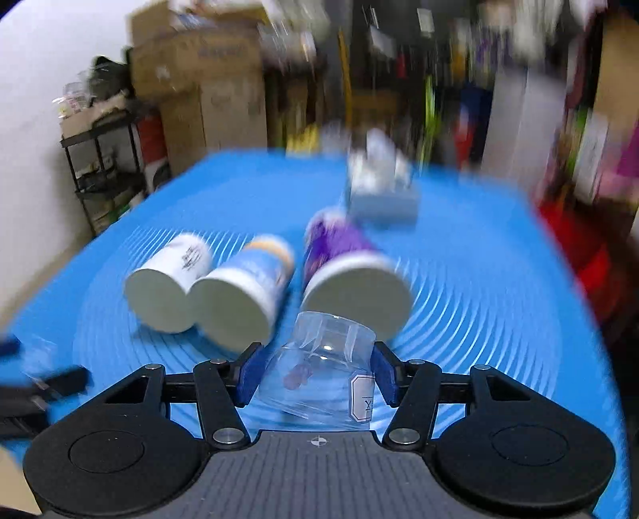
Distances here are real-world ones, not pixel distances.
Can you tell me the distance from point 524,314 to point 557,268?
0.137m

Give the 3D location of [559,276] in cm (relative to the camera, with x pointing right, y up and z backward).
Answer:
(31.6, 0.7, -29.7)

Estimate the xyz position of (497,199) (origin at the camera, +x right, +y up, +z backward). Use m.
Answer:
(0.327, 0.151, -0.459)

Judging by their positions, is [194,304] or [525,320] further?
[525,320]

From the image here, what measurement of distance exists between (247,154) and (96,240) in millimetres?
381

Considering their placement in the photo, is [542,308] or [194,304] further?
[542,308]

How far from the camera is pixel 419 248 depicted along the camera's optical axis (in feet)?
1.104

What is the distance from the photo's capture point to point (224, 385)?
0.271ft

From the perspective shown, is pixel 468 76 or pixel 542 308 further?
pixel 468 76

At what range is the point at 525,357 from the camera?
0.214 metres

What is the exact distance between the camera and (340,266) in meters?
0.189

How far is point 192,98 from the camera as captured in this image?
821 millimetres

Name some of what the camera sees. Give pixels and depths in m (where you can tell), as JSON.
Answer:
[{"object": "clear plastic cup", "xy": [324, 371]}, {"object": "blue mat", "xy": [479, 319], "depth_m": 0.251}]

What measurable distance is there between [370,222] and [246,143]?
0.963m

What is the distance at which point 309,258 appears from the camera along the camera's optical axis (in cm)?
23.6

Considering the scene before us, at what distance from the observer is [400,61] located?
3.557 feet

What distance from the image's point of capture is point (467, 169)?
1.816m

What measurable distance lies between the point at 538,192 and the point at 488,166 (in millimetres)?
561
